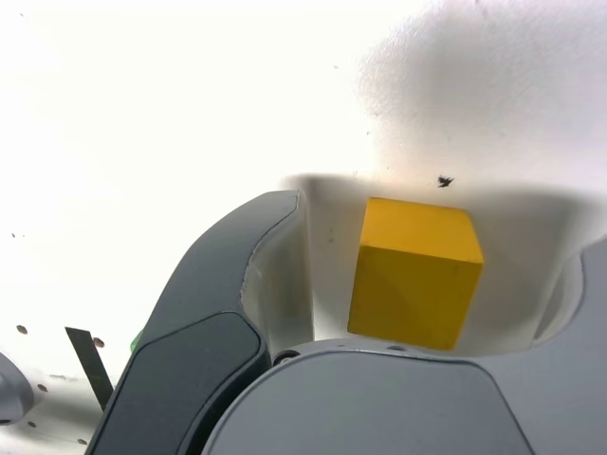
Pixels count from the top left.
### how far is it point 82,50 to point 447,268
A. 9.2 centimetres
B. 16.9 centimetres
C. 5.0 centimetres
B. 16.9 centimetres

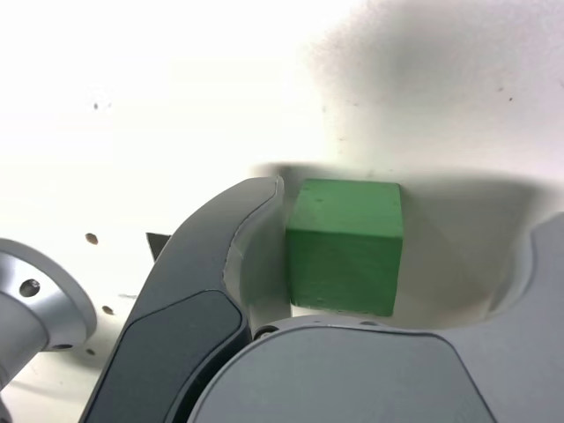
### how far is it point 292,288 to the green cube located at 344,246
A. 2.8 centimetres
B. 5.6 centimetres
A. 2.8 centimetres

